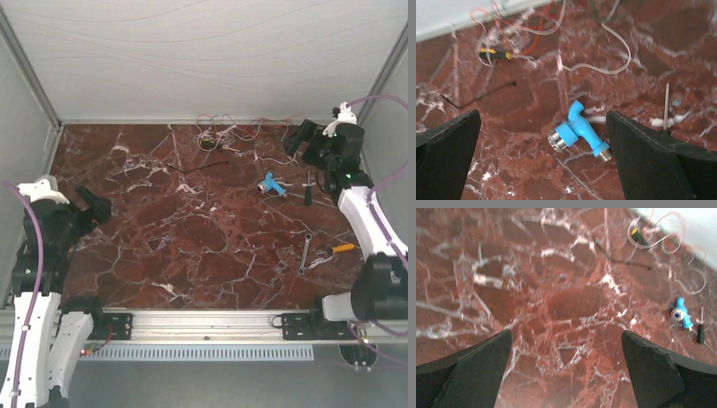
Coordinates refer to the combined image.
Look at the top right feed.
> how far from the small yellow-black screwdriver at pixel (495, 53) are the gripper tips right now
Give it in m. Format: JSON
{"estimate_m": 0.363}
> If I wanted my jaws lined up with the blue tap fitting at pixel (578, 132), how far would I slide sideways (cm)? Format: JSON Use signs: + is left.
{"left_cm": -6.1}
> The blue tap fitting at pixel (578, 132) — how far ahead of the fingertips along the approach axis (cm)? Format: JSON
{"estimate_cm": 8.4}
